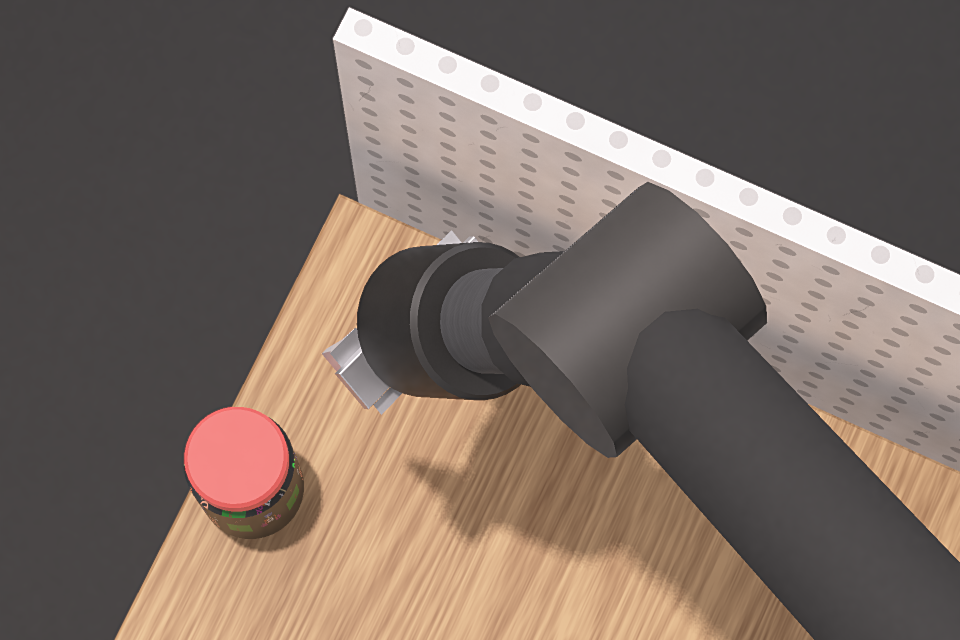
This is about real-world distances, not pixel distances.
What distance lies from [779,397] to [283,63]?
1.293 m

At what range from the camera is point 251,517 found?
120.4cm

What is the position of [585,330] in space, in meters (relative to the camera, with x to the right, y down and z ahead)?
(0.040, 0.004, 0.841)

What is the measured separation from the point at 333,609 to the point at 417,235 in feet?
0.754

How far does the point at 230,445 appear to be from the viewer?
1.191 meters

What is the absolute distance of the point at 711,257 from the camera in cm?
84.9

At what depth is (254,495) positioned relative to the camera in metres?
1.184

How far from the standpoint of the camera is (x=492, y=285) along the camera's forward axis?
3.047ft

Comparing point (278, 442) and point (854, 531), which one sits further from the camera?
point (278, 442)

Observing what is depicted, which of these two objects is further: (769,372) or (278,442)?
(278,442)

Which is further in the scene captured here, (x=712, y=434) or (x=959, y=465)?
(x=959, y=465)

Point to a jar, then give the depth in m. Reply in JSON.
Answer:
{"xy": [244, 472], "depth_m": 1.187}

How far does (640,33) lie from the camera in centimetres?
206.1

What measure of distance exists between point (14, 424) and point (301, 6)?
47.1 centimetres

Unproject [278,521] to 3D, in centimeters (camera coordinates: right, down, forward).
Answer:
(-11.4, 11.4, 124.9)

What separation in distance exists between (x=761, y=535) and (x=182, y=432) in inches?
48.03

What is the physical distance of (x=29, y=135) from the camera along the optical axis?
79.99 inches

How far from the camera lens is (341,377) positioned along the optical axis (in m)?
1.020
